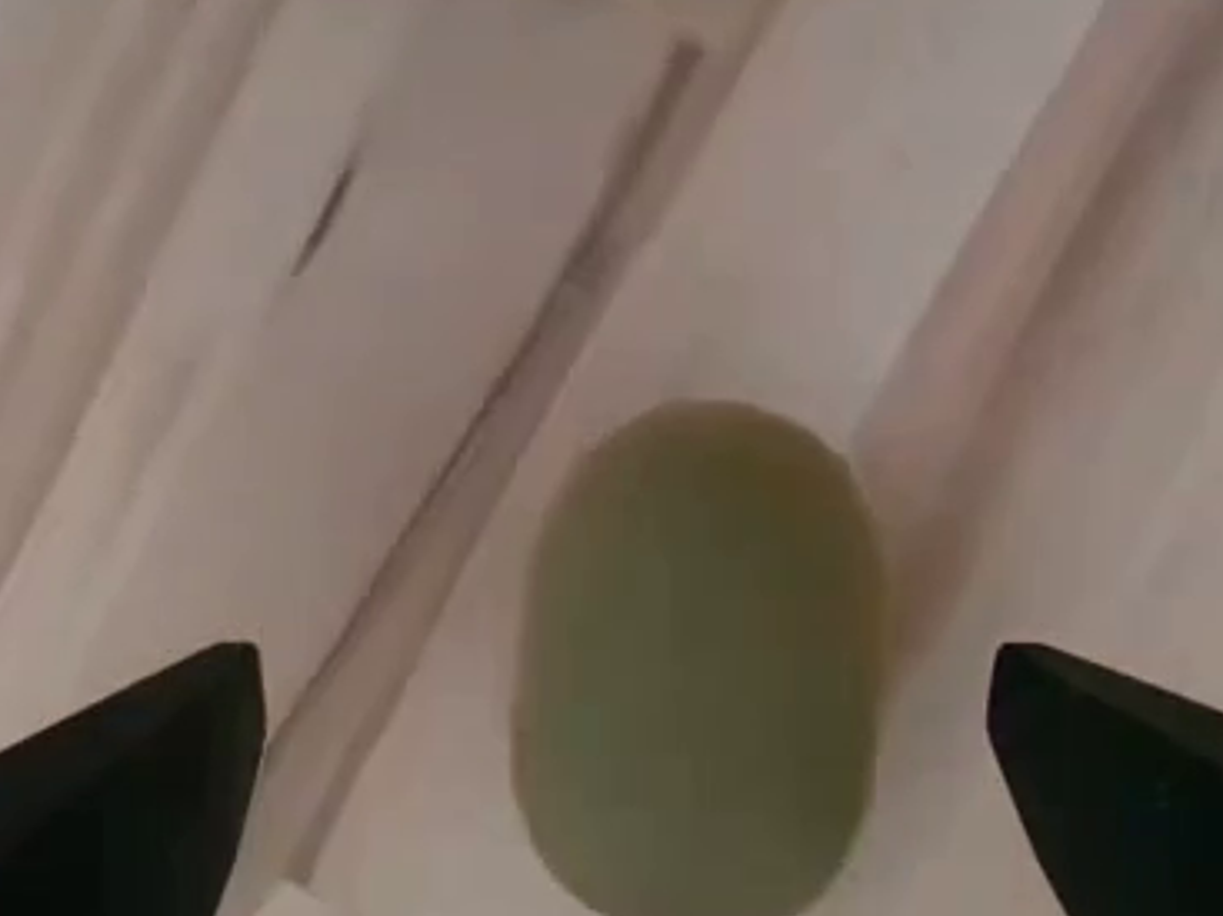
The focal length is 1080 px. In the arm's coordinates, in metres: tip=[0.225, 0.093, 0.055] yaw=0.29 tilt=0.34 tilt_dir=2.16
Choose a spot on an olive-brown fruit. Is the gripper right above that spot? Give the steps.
Olive-brown fruit: pixel (694, 667)
Spot straight below the gripper: (640, 670)
Offset right in the image ≈ 0.007 m
Offset up in the image ≈ 0.001 m
Image right, in the arm's axes = (cos(yaw), sin(yaw)) = (cos(0.29), sin(0.29)) = (0.958, 0.286)
Image up, in the arm's axes = (-sin(yaw), cos(yaw)) = (-0.286, 0.958)
Move = offset right · image right + offset up · image up = 0.007 · (0.958, 0.286) + 0.001 · (-0.286, 0.958) = (0.006, 0.003) m
New position = tip + move = (0.225, 0.093) + (0.006, 0.003) = (0.231, 0.096) m
Distance to move = √(0.006² + 0.003²) = 0.007 m
Lined up (within 0.02 m)? 0.007 < 0.02, so yes
